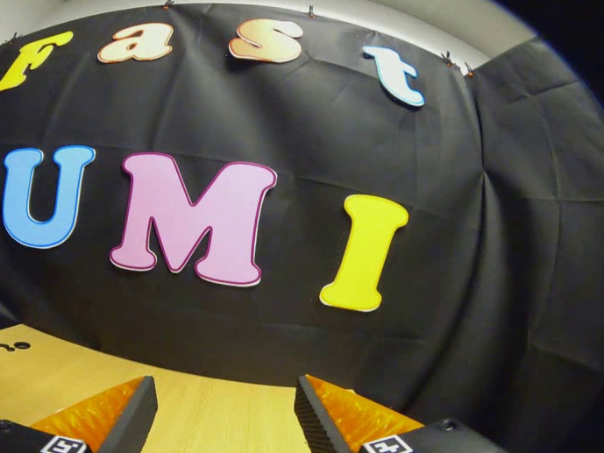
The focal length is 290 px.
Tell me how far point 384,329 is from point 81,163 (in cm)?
91.5

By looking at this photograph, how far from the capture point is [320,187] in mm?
648

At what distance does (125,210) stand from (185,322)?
34.0cm

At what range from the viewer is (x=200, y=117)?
0.59 meters

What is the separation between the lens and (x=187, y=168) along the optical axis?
1.926 feet

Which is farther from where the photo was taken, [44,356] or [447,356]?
[447,356]

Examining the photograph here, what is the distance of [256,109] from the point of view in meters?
0.62

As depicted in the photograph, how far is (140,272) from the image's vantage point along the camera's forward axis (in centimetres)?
56.5

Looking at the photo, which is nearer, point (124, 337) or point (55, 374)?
point (55, 374)

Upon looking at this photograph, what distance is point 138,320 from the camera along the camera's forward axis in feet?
1.86

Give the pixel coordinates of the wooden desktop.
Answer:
[233, 452]

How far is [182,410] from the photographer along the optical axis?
16.21 inches

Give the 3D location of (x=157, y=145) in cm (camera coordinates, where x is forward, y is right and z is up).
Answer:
(57.1, -32.2, 22.9)

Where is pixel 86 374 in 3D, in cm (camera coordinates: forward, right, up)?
(40.5, -46.3, -38.0)

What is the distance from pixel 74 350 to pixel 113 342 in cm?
12.3

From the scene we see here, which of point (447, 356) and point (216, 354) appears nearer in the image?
point (216, 354)

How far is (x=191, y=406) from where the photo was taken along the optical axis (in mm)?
439

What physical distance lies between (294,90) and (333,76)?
0.13 meters
